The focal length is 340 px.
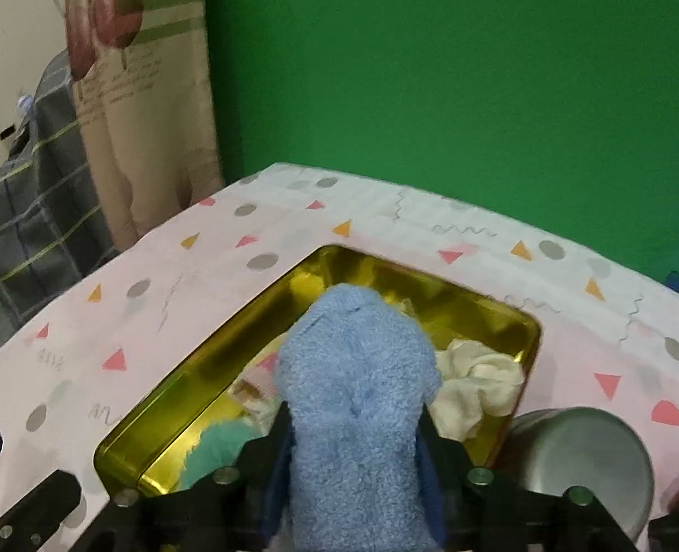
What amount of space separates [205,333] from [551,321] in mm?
292

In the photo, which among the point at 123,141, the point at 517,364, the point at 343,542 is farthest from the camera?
the point at 123,141

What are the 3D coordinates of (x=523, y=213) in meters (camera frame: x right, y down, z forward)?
(0.216, -0.080, 0.361)

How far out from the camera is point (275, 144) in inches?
23.07

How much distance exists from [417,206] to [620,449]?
13.32 inches

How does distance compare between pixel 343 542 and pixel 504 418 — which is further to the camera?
pixel 504 418

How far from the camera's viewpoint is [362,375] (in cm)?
10.2

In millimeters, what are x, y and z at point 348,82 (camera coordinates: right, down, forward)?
(10, -275, 429)

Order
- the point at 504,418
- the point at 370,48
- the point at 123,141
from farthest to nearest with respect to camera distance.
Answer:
the point at 123,141 → the point at 370,48 → the point at 504,418

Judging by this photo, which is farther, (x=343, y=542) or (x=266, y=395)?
(x=266, y=395)

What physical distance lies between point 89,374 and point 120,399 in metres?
0.058

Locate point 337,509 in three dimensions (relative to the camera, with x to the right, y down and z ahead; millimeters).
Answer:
(-1, 62, 76)

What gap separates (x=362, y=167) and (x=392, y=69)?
0.509 ft

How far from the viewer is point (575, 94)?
256 millimetres

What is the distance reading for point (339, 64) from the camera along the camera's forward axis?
42.2 cm

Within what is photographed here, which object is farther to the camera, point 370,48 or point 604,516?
point 370,48

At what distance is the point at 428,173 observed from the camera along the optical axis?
0.425m

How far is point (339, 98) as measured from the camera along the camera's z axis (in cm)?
45.3

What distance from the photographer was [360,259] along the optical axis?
0.854ft

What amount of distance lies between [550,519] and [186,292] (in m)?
0.338

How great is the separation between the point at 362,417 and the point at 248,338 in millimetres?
152

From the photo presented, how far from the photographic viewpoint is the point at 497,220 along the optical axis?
1.211 feet

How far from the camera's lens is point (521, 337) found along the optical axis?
19.6 cm
